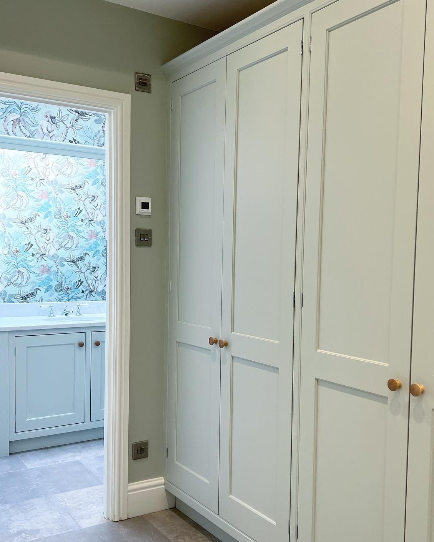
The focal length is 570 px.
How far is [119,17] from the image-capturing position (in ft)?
9.30

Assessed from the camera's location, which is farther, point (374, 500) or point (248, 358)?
point (248, 358)

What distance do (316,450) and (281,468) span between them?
0.23m

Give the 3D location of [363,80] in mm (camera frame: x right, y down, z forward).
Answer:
(480, -625, 1874)

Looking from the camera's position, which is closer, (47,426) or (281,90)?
(281,90)

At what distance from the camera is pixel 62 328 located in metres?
3.96

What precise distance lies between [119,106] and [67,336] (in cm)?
182

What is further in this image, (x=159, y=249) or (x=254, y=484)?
(x=159, y=249)

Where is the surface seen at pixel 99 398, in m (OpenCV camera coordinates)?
(-0.86, 0.93, 4.14)

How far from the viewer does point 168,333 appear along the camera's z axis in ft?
9.89

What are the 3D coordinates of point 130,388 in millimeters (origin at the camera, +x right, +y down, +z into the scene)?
(-452, 613, 2954)

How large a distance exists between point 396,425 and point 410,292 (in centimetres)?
42

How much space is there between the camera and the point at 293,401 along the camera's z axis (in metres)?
2.18

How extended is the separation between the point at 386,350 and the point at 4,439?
9.61 ft

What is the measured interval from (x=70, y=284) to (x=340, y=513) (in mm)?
3191

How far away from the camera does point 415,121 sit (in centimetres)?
170

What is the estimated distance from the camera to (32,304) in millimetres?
4440

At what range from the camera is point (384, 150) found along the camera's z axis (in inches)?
71.1

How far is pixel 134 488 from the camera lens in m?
2.98

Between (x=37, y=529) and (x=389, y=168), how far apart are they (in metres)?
2.36

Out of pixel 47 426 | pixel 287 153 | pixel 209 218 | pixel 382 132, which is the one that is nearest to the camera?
pixel 382 132

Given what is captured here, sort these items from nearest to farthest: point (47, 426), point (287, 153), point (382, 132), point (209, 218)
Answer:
point (382, 132)
point (287, 153)
point (209, 218)
point (47, 426)

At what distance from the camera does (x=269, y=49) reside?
89.4 inches
